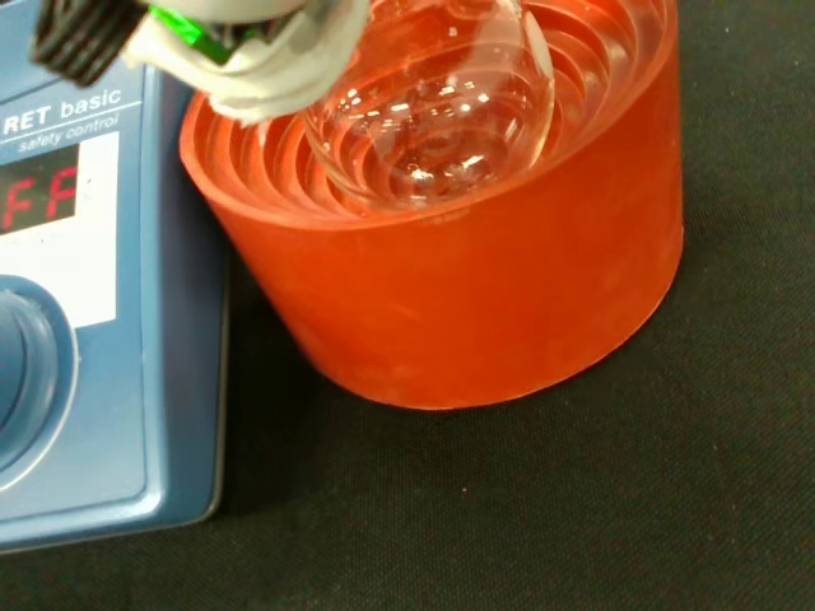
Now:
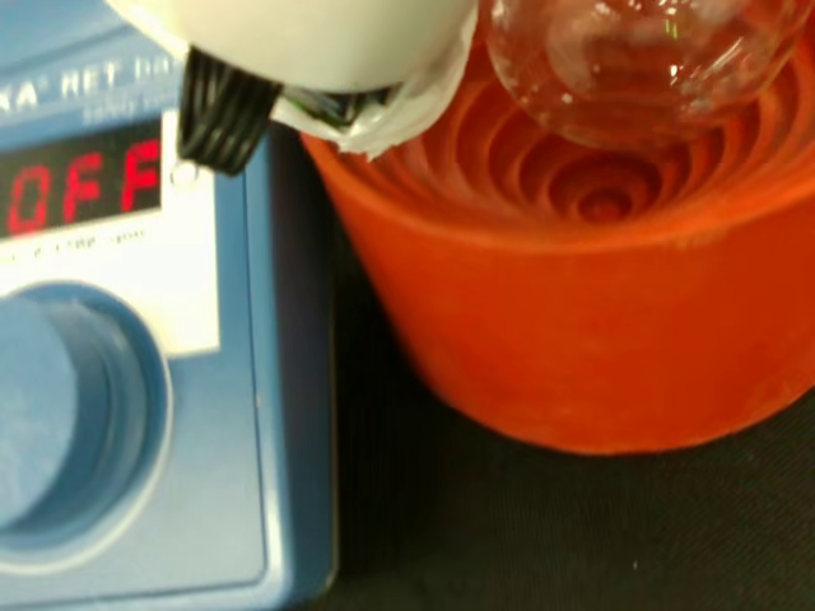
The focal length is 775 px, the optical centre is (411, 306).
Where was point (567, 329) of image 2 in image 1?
[378, 292]
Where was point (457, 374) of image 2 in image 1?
[321, 343]
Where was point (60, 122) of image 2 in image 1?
[3, 154]
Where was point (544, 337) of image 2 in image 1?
[365, 301]
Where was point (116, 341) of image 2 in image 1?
[36, 319]
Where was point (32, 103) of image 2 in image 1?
out of view
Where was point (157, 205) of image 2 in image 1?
[72, 213]
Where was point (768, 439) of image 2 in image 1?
[576, 389]
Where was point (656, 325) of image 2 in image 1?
[443, 285]
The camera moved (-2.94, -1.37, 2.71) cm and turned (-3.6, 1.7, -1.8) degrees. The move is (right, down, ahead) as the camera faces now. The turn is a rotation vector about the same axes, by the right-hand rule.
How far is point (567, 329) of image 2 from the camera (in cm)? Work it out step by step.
Match in image 1: (378, 292)
Lens distortion: small
Without the rotation = (378, 292) rotated by (3.6, -1.7, 1.8) degrees = (356, 242)
Parallax in x = 356 - 567 = -211 px
Pixels from centre = 356 - 411 = -55 px
Depth = (focal length * move right - pixels from centre * move ahead) / parallax = (775 * (-2.94) - (-55) * 2.71) / (-211) = (-2278.5 - (-149.05)) / (-211) = -2129.45 / (-211) = 10.1 cm
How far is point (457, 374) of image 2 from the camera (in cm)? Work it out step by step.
Match in image 1: (321, 343)
Lens distortion: small
Without the rotation = (321, 343) rotated by (3.6, -1.7, 1.8) degrees = (297, 291)
Parallax in x = 297 - 457 = -160 px
Pixels from centre = 297 - 411 = -114 px
Depth = (focal length * move right - pixels from centre * move ahead) / parallax = (775 * (-2.94) - (-114) * 2.71) / (-160) = (-2278.5 - (-308.94)) / (-160) = -1969.56 / (-160) = 12.3 cm
